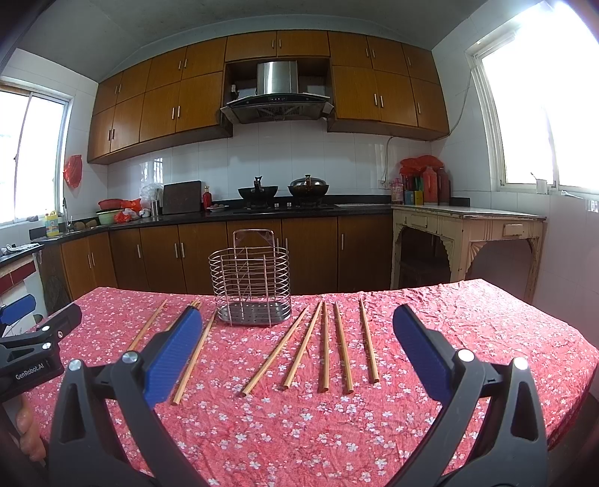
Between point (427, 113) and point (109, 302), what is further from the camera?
point (427, 113)

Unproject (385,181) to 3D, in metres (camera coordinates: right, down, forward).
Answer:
(0.831, -0.596, 2.030)

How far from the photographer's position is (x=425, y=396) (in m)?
0.204

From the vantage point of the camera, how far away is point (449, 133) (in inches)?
63.40

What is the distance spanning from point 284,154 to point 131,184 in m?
1.676

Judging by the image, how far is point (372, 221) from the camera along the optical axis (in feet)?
5.027

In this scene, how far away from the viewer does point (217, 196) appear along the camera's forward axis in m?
2.008

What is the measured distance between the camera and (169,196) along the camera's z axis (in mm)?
1920

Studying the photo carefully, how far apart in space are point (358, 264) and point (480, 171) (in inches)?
49.73

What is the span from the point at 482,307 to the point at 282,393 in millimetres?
467

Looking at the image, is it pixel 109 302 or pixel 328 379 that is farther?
pixel 109 302

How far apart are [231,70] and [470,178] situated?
7.460 feet

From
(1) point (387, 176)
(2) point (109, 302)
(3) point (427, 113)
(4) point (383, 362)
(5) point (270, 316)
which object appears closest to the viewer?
(4) point (383, 362)

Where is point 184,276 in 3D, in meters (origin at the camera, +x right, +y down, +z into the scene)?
(-0.850, 0.241, 1.563)

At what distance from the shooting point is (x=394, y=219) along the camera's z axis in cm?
149.6

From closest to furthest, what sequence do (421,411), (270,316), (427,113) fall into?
1. (421,411)
2. (270,316)
3. (427,113)

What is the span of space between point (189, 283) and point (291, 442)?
64.01 inches

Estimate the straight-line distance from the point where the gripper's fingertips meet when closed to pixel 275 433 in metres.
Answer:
0.168

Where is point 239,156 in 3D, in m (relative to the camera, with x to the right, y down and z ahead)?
(-0.541, -0.808, 1.952)

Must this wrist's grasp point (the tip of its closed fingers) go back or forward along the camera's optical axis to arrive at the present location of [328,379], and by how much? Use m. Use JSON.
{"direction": "forward", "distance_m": 0.129}

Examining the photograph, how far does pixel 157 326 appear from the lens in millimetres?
375

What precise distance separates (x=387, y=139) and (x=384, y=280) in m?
1.343

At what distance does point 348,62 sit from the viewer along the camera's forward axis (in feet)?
4.809

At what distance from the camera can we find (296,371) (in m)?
0.282

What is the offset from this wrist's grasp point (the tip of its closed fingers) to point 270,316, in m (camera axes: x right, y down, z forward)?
(-0.053, 0.094, 0.273)

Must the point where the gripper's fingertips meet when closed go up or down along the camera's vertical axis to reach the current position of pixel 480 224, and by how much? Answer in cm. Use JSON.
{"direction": "up", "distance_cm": 11.8}

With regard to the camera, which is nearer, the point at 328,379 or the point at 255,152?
the point at 328,379
